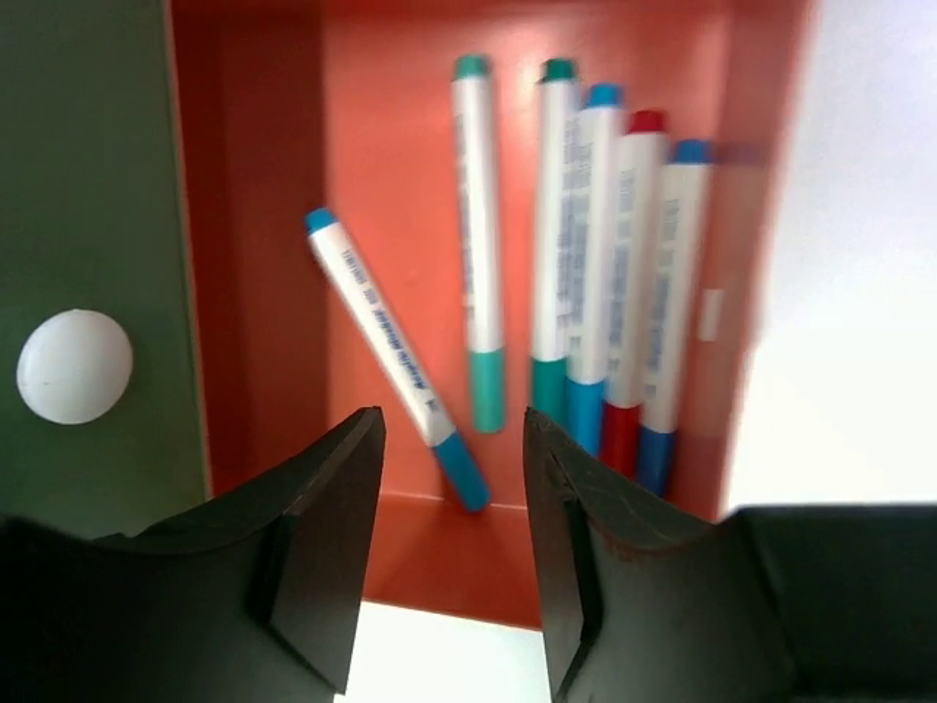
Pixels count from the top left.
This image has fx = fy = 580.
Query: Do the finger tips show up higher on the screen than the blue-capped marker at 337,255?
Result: No.
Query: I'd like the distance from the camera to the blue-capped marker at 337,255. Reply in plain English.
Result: The distance between the camera and the blue-capped marker at 337,255 comes out to 19.5 cm.
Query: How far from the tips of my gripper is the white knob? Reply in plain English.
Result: The gap from the gripper tips to the white knob is around 8.2 cm.
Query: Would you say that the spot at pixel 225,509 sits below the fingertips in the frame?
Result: Yes.
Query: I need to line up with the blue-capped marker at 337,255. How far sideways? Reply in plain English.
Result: Relative to the jaws, the side-to-side position of the blue-capped marker at 337,255 is 3.9 cm left.
